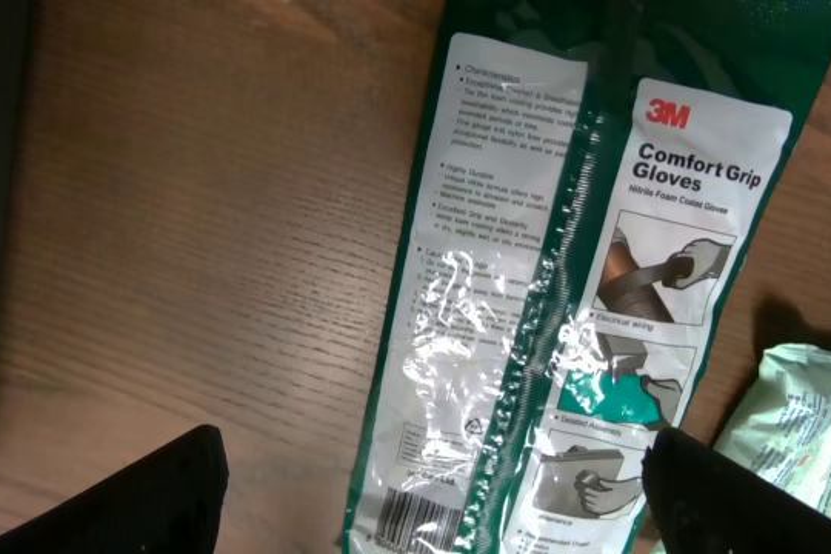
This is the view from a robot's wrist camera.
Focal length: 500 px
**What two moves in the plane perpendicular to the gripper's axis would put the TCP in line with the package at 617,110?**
right by 7 cm, up by 5 cm

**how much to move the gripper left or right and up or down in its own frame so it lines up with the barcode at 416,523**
left by 1 cm, down by 13 cm

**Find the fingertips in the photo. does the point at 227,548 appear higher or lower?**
lower

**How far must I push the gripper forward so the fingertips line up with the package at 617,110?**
12 cm

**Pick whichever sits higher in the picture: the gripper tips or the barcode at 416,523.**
the gripper tips

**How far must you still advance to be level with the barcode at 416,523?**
8 cm

